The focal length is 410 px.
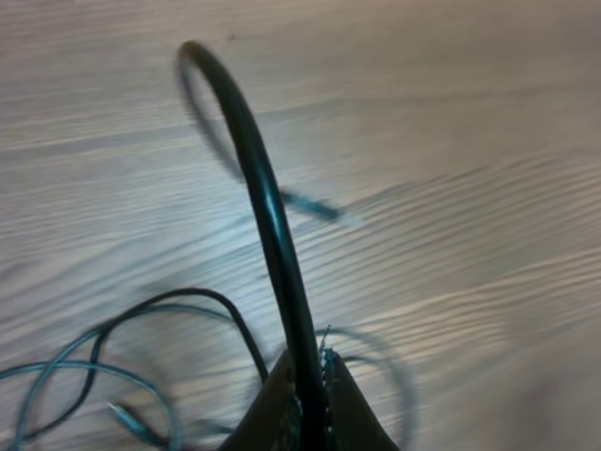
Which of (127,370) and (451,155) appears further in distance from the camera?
(451,155)

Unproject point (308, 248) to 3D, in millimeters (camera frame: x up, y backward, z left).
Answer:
(-22, -379, -8)

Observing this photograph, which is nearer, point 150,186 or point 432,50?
point 150,186

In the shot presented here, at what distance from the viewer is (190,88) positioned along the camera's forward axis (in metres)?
0.38

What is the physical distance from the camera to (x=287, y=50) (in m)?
0.41

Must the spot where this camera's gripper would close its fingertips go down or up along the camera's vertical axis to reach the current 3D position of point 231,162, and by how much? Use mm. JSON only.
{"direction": "up", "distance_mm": 92}

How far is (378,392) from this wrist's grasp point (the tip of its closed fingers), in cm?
30.8

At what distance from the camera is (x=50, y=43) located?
35.7 centimetres

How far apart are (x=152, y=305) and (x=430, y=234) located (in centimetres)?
27.1

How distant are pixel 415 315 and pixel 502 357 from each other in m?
0.11

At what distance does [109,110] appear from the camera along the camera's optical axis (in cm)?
35.8

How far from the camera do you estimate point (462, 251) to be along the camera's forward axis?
0.42 m

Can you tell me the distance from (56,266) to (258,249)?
0.526 ft

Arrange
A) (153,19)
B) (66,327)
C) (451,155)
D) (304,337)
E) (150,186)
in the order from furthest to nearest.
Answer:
(451,155) > (153,19) > (150,186) > (66,327) > (304,337)

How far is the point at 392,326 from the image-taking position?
1.265 ft

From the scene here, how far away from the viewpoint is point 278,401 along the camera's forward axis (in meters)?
0.07

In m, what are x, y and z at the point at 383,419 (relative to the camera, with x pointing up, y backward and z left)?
(-0.177, -0.367, -0.076)

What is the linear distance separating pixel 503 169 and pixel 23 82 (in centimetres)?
47.7

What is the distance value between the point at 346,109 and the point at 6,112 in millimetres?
298

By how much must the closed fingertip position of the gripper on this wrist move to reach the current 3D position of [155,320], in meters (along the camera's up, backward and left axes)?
(-0.043, -0.242, 0.121)

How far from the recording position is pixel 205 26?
394 mm

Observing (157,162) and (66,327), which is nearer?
(66,327)

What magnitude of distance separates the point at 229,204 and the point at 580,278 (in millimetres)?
401

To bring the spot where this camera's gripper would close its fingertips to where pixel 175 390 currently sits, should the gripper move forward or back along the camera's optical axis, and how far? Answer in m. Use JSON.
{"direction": "forward", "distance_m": 0.236}

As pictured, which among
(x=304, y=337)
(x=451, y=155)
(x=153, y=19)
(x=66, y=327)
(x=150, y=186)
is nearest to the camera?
(x=304, y=337)

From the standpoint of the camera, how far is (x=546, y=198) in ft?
1.51

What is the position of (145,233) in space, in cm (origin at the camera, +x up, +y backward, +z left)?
(-0.7, -34.7, 13.0)
